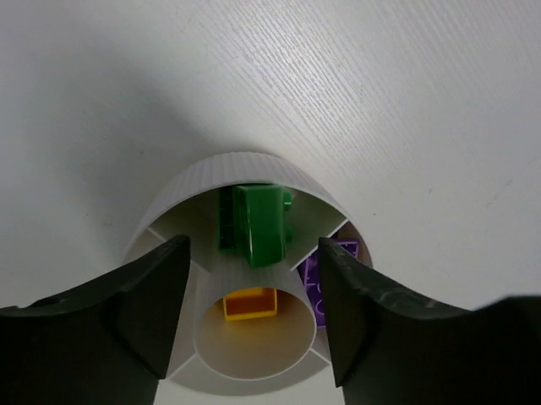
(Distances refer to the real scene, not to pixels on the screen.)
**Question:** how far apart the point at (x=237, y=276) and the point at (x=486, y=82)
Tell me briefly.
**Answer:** 24.7cm or so.

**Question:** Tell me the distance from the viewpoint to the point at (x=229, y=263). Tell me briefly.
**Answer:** Maybe 16.9cm.

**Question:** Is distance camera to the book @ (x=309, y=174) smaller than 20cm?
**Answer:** I don't see the book anywhere in the frame.

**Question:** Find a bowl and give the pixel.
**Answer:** (x=246, y=164)

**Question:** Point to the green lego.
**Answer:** (x=264, y=224)

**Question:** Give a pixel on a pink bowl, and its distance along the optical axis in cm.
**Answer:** I'd need a view that shows the pink bowl, and this one doesn't.

